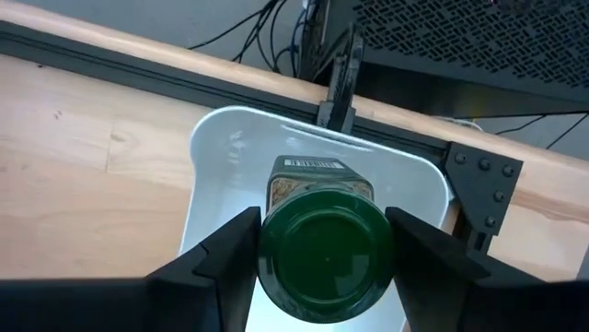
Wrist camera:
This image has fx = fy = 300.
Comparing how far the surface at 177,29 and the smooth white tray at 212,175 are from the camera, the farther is the surface at 177,29.
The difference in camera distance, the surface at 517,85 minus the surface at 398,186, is 34.2 cm.
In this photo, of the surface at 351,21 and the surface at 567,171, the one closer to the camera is the surface at 567,171.
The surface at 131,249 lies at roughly 22.8 cm from the camera.
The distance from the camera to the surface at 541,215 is 25.9 cm.
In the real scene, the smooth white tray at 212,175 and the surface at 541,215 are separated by 28.0 cm, point to point.
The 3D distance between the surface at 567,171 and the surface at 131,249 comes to 36.8 cm.
